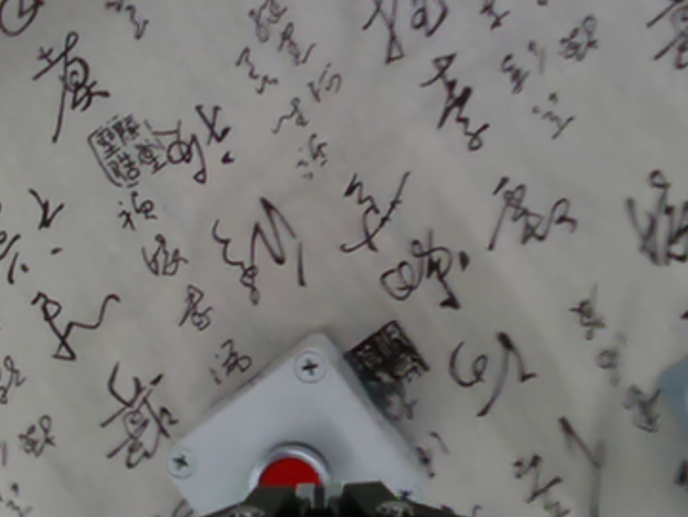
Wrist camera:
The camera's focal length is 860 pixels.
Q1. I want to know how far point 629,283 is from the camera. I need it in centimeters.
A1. 39.1 centimeters.

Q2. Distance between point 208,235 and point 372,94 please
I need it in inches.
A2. 3.9 inches.

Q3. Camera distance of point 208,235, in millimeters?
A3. 396 millimeters.

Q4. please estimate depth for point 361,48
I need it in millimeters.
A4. 390 millimeters.

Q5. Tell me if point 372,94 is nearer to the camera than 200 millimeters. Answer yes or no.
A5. No.

